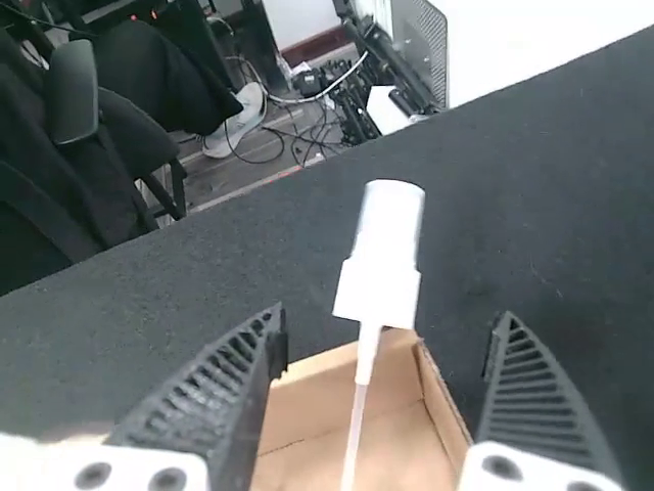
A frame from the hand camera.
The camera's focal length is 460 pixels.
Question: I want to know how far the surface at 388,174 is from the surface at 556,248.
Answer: 3.1 inches

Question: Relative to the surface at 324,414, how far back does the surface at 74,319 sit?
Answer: 2.6 inches

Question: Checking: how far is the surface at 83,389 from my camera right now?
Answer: 8.3 inches

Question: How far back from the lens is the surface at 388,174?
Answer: 8.8 inches

